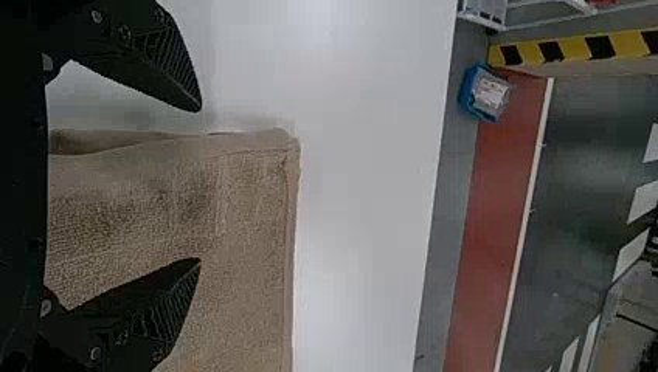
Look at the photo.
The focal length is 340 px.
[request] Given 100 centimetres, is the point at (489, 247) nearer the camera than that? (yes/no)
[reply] No
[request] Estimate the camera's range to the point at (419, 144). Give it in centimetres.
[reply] 34.5 centimetres
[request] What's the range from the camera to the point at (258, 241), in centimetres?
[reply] 24.3 centimetres
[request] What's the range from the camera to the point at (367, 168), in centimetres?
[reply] 31.2 centimetres
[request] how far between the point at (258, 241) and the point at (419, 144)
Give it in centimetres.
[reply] 19.5 centimetres
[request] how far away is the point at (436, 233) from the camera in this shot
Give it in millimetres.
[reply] 1874 millimetres
